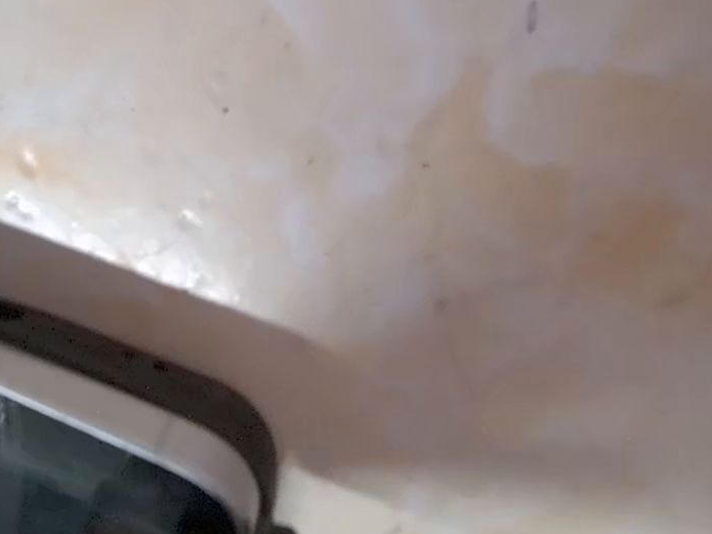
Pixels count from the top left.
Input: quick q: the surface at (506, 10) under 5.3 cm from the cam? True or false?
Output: false
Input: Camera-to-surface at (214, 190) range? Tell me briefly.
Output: Its depth is about 9.0 cm.
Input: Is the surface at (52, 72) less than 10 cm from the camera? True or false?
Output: true
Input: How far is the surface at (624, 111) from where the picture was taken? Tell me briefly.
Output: Close to 8.3 cm.
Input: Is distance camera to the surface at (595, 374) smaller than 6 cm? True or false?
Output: false
